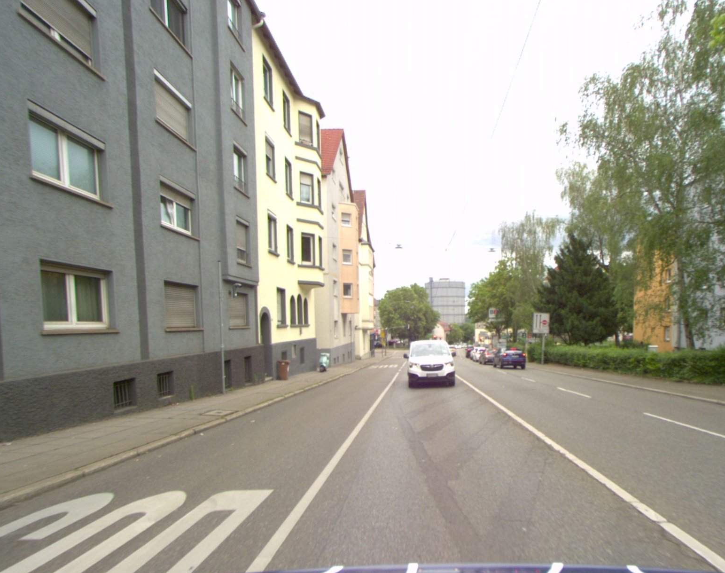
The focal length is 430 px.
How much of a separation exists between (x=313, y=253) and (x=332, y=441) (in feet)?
60.5

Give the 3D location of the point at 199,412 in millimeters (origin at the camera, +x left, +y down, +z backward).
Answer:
(4088, 3228, -11160)

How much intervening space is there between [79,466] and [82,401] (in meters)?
2.78

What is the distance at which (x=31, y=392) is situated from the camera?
25.2ft

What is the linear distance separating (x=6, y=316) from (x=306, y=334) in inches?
711

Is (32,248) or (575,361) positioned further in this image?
(575,361)

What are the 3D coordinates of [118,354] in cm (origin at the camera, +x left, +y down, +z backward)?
(521, 153, -990)

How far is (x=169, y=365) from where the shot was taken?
1154cm

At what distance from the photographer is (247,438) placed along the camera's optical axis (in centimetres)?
821

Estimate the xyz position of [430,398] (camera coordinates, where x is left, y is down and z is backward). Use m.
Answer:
(-2.05, 3.30, -12.15)

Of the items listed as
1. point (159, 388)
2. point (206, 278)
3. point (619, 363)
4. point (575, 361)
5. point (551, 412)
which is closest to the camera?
point (551, 412)

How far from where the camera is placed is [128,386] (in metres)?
10.1

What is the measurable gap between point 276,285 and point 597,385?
48.0ft

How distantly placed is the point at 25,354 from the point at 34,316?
0.67 metres

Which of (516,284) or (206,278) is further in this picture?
(516,284)

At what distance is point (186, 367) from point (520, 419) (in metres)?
9.01

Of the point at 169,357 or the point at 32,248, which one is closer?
the point at 32,248

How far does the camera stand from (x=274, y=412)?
11433 millimetres

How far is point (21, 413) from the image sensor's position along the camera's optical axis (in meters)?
7.43

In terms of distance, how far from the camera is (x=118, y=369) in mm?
9844

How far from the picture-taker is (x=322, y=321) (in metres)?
32.1

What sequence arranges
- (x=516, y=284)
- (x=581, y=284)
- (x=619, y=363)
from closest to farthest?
(x=619, y=363) < (x=581, y=284) < (x=516, y=284)

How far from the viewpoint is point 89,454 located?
691 centimetres
